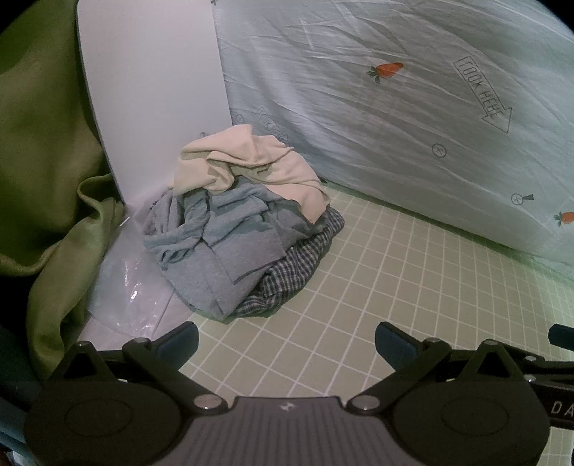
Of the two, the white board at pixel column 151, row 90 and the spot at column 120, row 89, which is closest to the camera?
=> the spot at column 120, row 89
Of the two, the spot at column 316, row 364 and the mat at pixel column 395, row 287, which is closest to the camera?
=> the spot at column 316, row 364
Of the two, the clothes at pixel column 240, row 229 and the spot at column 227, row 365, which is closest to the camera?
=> the spot at column 227, row 365
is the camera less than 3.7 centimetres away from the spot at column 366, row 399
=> no
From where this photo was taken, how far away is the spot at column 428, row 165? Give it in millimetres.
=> 440 millimetres
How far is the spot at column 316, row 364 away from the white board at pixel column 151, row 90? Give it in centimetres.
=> 59 centimetres
